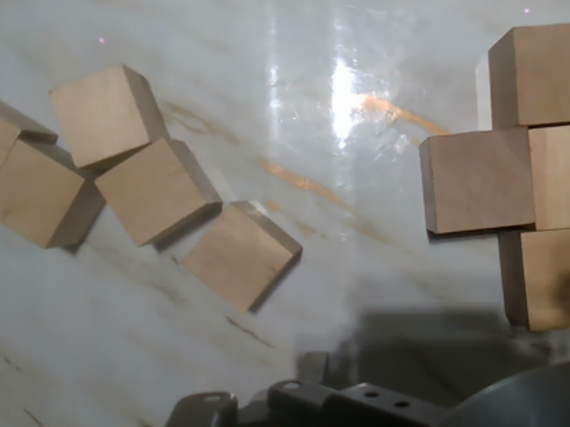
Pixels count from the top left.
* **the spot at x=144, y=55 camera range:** 43.6 cm
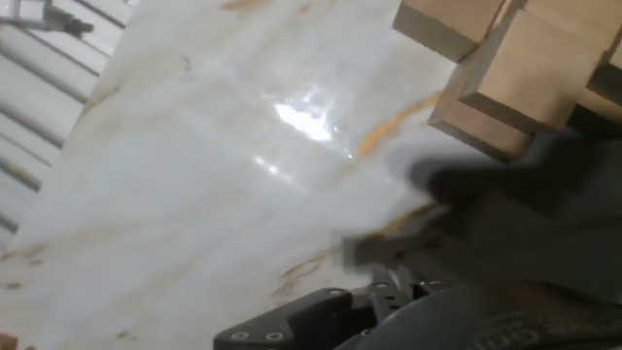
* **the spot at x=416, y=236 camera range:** 35.7 cm
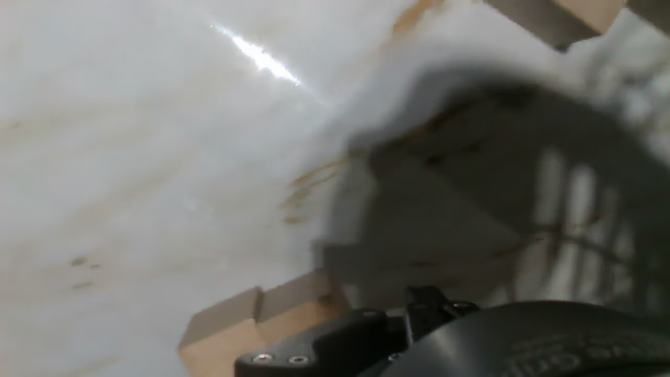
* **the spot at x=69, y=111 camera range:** 30.1 cm
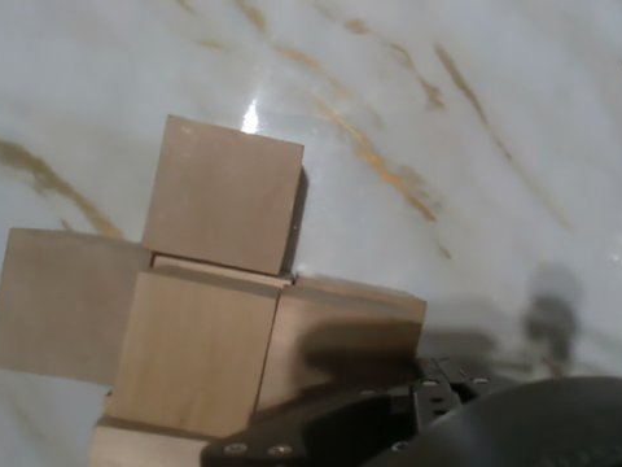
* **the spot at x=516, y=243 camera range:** 31.3 cm
